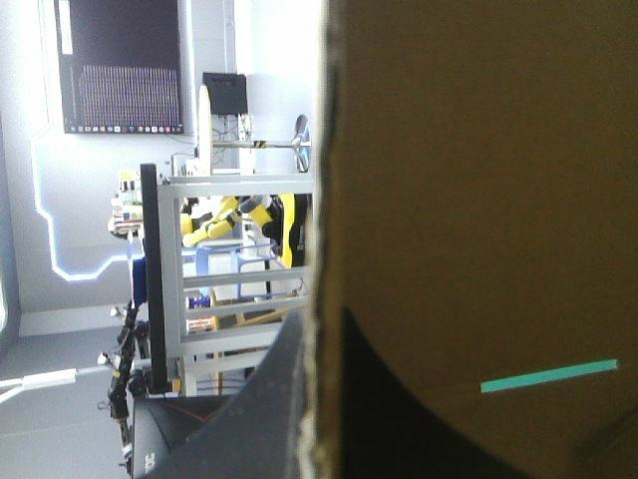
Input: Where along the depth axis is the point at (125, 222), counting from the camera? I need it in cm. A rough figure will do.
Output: The z-distance from the camera to the point at (125, 222) is 267 cm.
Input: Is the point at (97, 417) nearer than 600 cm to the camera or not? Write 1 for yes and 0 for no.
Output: 1
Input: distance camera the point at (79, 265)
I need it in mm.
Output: Looking through the camera, the point at (79, 265) is about 5543 mm away.
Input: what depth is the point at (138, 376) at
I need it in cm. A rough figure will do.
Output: From the viewpoint of this photo, the point at (138, 376) is 183 cm away.
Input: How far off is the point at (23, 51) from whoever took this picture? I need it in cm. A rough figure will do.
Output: From the lens, the point at (23, 51) is about 501 cm away.
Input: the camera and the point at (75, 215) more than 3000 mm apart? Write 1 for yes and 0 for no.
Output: 1
